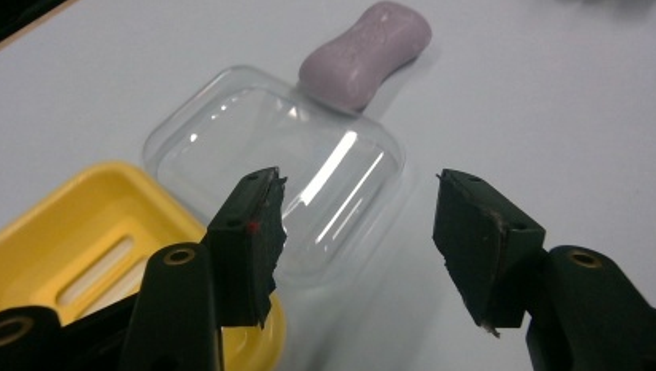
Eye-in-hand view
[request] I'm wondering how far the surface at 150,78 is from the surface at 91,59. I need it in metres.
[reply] 0.062 m
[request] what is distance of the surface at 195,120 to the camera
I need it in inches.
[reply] 8.9 in
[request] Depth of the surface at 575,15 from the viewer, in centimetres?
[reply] 25.3 cm
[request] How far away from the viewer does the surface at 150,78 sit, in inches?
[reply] 9.9 in
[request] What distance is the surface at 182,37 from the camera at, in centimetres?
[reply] 27.4 cm
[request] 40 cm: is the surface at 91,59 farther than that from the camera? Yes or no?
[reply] no
